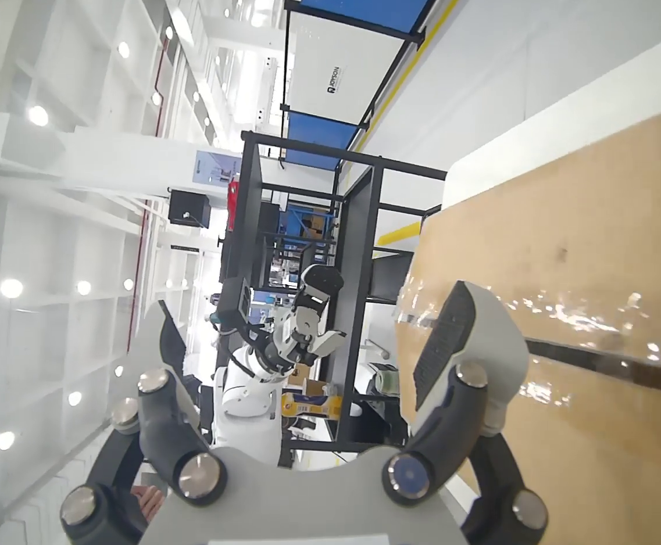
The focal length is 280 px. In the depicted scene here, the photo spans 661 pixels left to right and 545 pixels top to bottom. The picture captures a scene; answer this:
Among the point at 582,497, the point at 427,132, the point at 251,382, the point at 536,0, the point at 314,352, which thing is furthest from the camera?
the point at 427,132

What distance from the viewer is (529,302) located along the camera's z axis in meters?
0.174

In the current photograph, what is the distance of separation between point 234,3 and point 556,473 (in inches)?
264.58

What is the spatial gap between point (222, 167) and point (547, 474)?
13.480 ft

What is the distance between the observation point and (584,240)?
0.479ft

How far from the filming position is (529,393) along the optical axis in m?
0.163

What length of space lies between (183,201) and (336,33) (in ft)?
8.746

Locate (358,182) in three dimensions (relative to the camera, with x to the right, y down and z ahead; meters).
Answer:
(0.088, -0.277, 0.903)

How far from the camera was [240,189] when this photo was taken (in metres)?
0.682

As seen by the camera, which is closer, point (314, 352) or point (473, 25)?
point (314, 352)

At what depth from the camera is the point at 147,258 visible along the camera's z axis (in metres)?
4.396

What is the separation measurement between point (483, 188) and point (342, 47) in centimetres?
268.2

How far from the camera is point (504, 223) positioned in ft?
0.683

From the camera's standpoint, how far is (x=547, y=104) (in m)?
1.119

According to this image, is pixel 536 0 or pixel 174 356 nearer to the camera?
pixel 174 356

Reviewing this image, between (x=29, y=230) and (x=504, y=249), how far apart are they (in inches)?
170.21

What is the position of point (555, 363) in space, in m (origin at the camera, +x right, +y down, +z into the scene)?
(0.120, 0.049, 0.150)

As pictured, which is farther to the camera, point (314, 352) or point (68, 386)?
point (68, 386)

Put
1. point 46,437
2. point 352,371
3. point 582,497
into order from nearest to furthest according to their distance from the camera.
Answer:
point 582,497 < point 352,371 < point 46,437

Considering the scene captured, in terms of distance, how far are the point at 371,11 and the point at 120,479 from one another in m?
2.916

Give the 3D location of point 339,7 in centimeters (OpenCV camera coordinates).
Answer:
(7.4, -203.9, 207.1)

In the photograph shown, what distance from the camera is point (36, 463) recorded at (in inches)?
117.62

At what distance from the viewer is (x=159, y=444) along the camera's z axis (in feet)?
0.202
